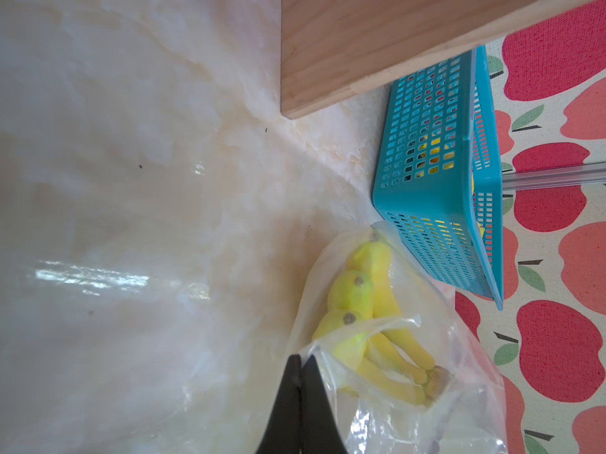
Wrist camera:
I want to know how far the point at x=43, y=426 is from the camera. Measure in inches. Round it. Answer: 4 inches
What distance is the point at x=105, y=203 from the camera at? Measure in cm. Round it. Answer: 11 centimetres
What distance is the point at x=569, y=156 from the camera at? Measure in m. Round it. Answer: 0.58 metres
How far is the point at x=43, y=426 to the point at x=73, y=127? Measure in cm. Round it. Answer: 11 centimetres
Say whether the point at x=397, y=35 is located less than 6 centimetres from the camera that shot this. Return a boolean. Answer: false
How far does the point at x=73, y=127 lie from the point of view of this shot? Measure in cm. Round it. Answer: 10 centimetres
